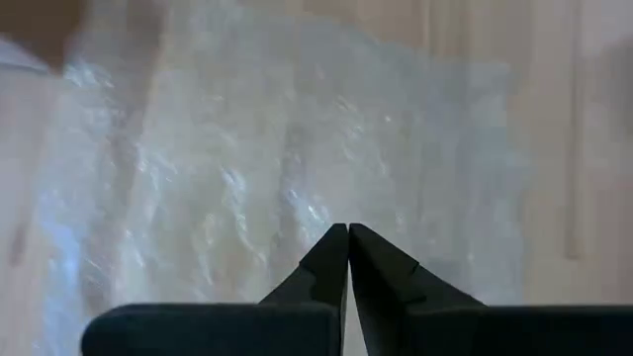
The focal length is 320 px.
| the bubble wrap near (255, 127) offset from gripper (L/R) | left by 5.5 centimeters |
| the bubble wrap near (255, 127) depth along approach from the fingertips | 12.8 centimeters |
